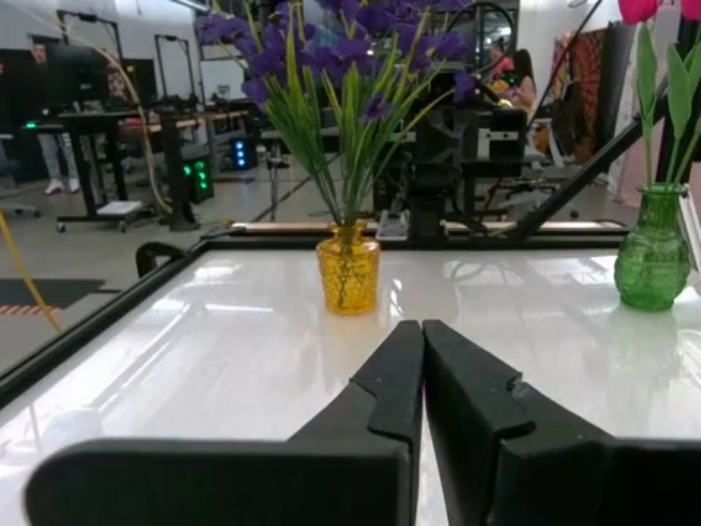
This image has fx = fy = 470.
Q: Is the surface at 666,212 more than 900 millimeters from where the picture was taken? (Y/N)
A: N
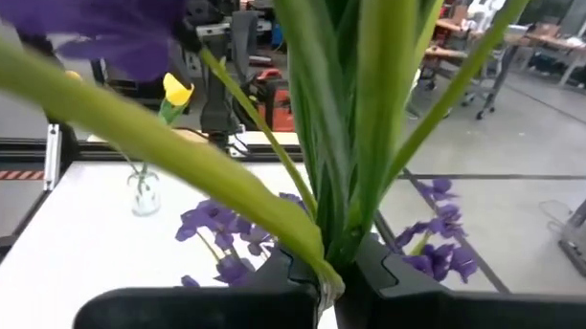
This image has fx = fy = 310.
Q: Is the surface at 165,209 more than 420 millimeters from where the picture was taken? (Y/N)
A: Y
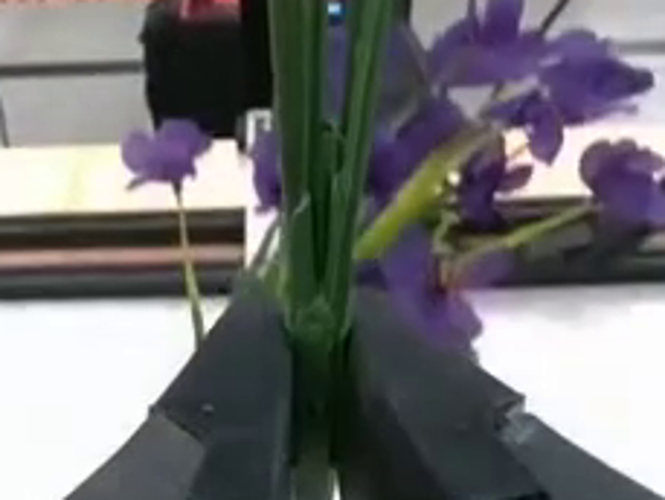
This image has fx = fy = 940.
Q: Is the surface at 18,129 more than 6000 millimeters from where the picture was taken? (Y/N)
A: N
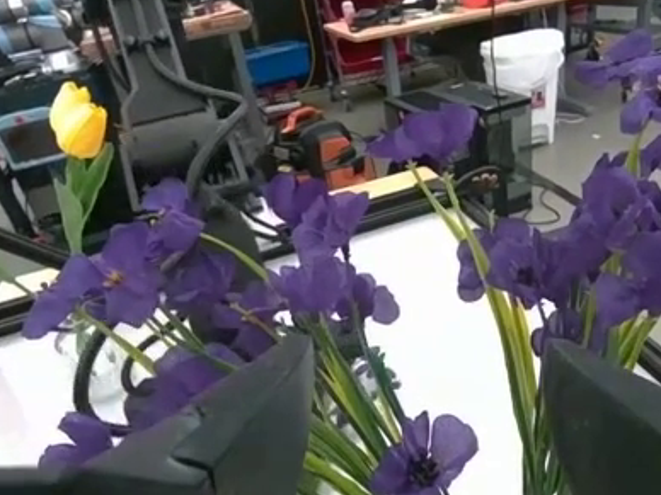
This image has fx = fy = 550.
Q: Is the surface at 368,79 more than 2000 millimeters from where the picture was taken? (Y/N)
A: Y
